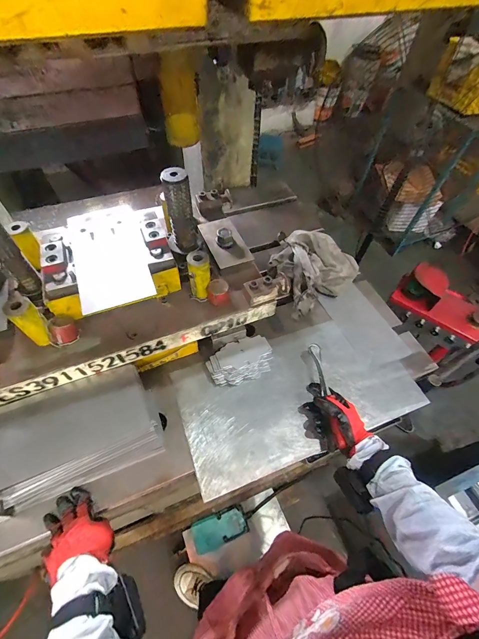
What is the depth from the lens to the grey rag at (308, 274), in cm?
79.6
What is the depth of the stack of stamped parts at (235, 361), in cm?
64.8
